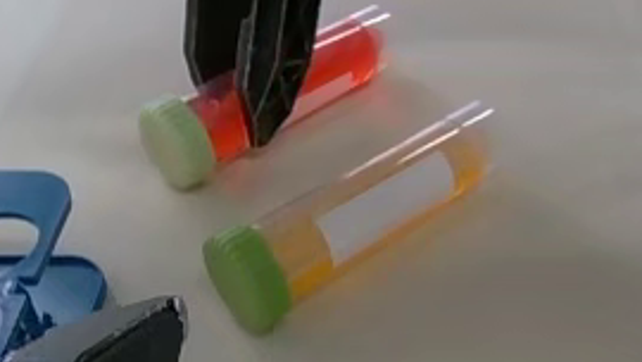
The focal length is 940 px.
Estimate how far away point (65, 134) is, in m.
0.40
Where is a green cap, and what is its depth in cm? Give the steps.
Location: (243, 267)
Edge pixels: (224, 231), (272, 326)
Size in the image = √((272 − 224)² + (326 − 231)²) = 106 px
True size ≈ 3.5 cm
Distance from the camera = focal length × true size ÷ size in the image = 940 × 3.5 ÷ 106 = 31.0 cm
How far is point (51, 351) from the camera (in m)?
0.08
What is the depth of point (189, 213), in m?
0.35
